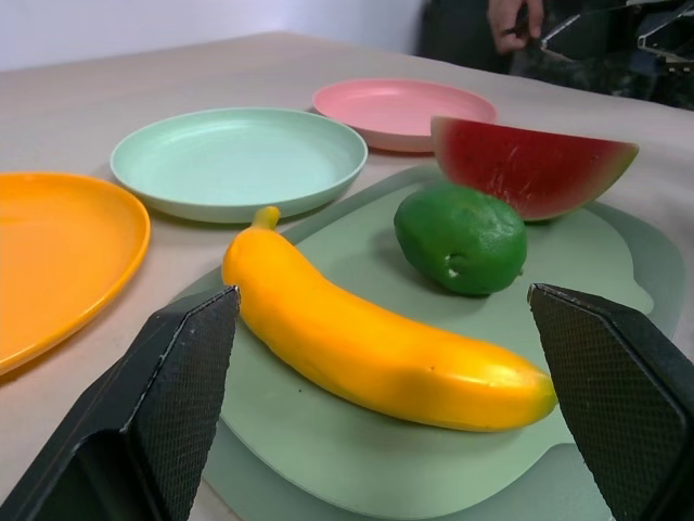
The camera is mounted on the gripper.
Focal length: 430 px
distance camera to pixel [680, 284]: 238 millimeters
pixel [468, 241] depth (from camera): 203 millimeters
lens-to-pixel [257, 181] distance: 329 millimeters
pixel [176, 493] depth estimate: 67 millimeters
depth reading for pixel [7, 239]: 258 millimeters
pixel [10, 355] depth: 170 millimeters
